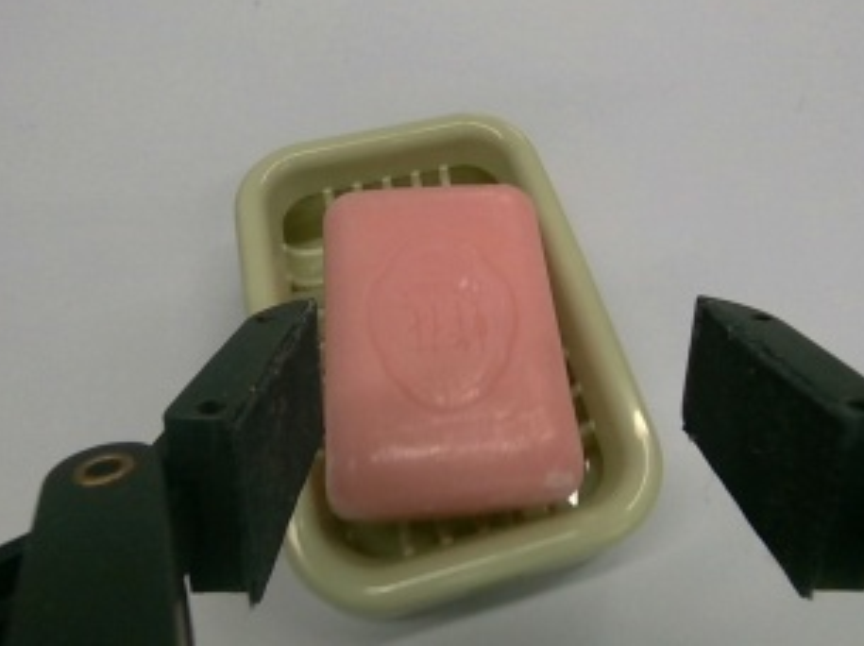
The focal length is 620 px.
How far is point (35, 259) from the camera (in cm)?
19.2
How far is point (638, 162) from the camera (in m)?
0.213
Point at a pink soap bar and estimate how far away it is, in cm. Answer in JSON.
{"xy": [451, 432], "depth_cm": 12.5}
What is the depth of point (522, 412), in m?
0.127
